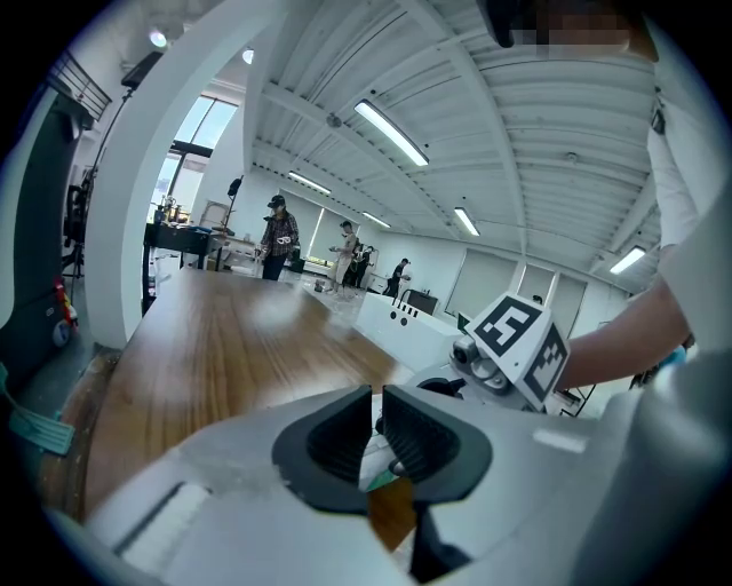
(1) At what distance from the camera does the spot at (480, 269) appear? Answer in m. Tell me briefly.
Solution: 4.08 m or so.
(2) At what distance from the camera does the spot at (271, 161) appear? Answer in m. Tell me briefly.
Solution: 3.51 m or so.
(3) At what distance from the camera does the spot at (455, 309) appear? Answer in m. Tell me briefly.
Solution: 4.41 m or so.
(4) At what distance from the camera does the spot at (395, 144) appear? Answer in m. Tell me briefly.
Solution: 2.10 m or so.
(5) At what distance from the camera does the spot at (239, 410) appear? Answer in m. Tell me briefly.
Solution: 0.17 m or so.
